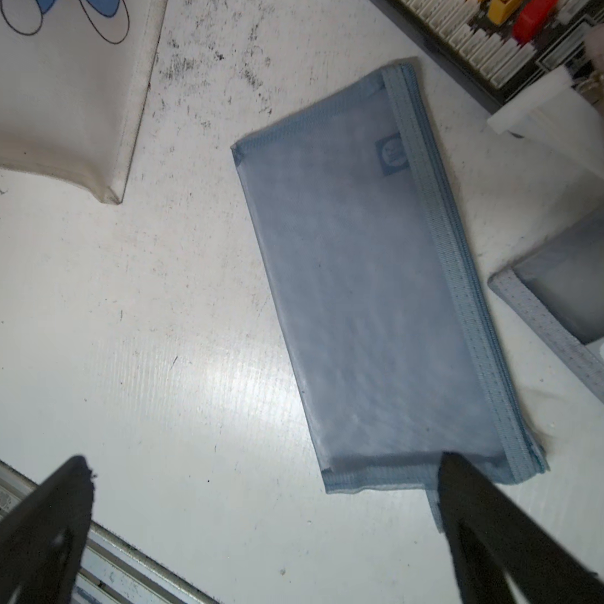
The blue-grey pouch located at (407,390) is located fifteen centimetres from the end effector's fingertips.
